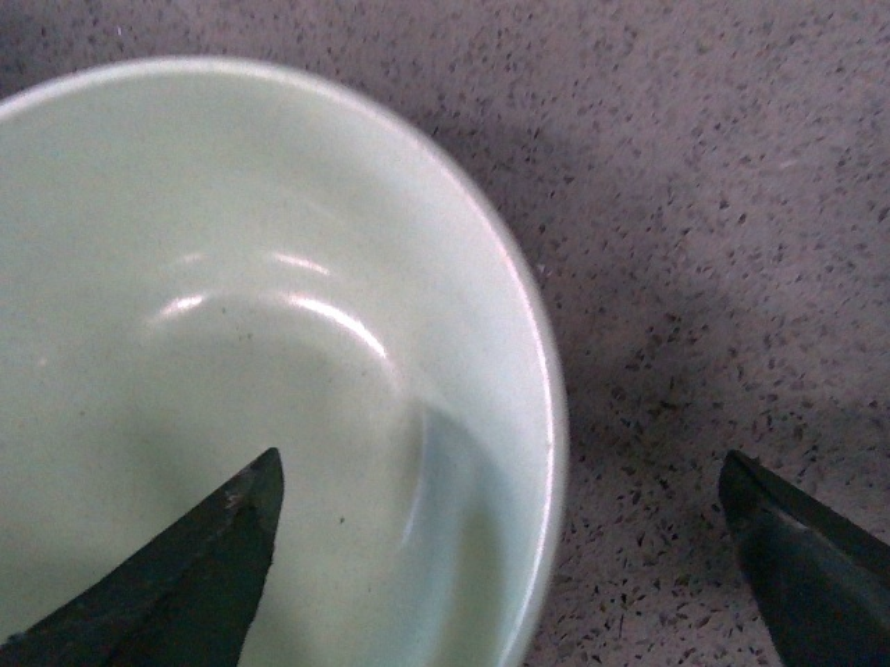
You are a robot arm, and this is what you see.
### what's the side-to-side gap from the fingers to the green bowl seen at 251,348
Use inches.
left by 2.2 in

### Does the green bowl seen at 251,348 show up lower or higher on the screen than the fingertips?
higher

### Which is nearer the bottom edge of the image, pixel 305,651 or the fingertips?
pixel 305,651

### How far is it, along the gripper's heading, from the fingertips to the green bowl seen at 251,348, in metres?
0.040 m

